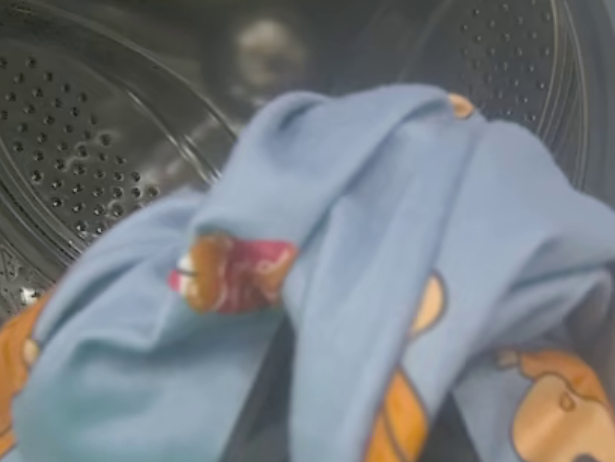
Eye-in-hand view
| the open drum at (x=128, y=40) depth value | 0.563 m |
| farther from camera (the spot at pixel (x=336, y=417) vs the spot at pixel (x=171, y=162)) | the spot at pixel (x=171, y=162) |
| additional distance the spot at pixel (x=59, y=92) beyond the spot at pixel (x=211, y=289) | 0.504 m |
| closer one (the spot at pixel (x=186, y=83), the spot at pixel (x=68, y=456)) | the spot at pixel (x=68, y=456) |
